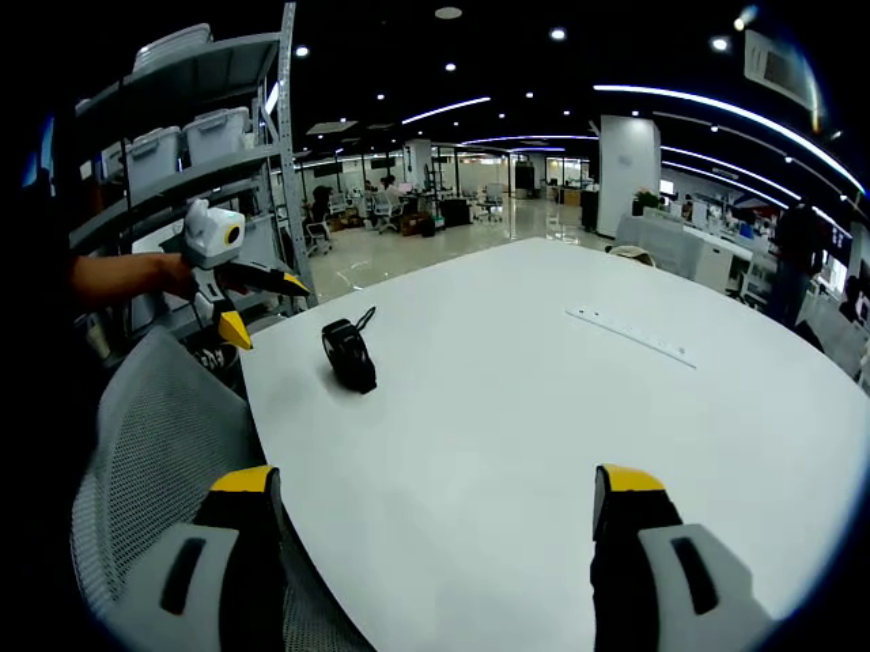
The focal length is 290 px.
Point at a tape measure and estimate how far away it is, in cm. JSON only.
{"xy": [351, 355], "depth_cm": 37.0}
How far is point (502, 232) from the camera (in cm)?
449.3
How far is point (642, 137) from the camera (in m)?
3.269
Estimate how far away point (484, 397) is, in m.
0.368
